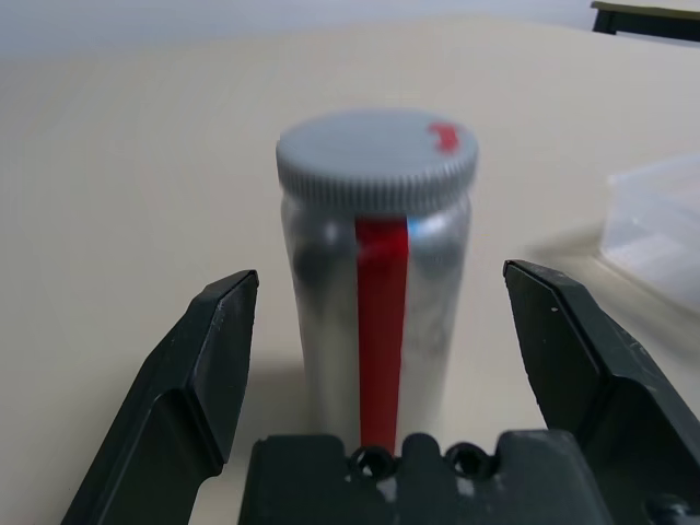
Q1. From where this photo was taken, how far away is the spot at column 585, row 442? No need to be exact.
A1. I'd estimate 0.08 m.

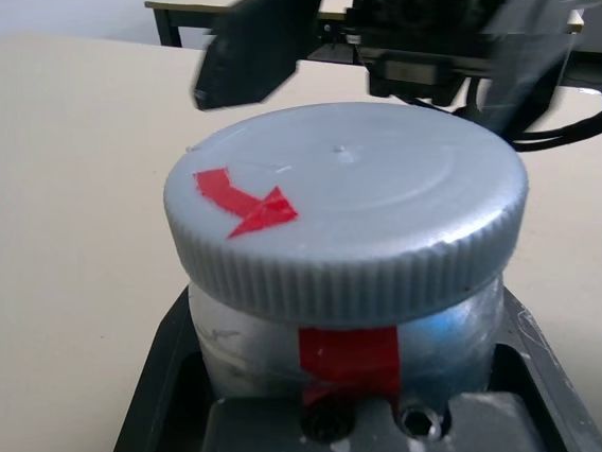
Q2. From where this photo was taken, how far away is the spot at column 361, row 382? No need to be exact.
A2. I'd estimate 0.06 m.

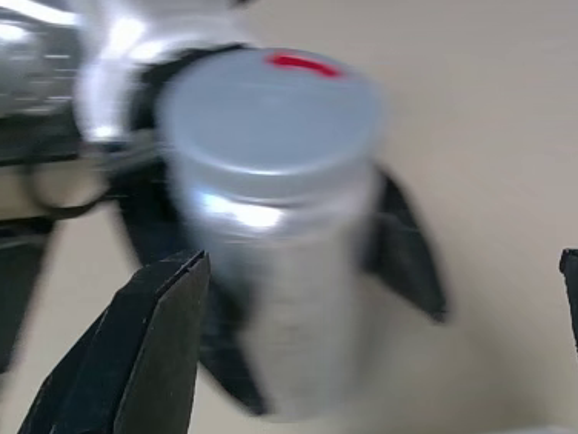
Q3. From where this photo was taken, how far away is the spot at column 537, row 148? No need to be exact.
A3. I'd estimate 0.41 m.

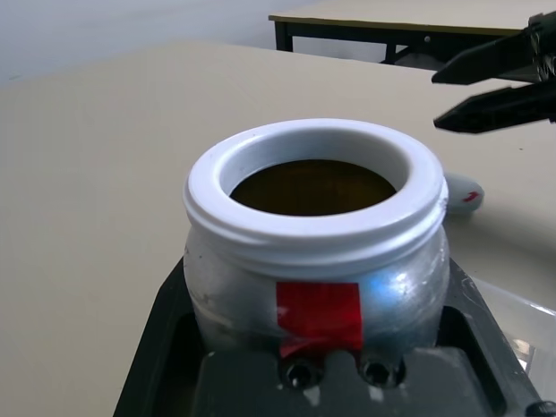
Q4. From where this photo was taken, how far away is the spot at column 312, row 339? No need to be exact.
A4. I'd estimate 0.06 m.

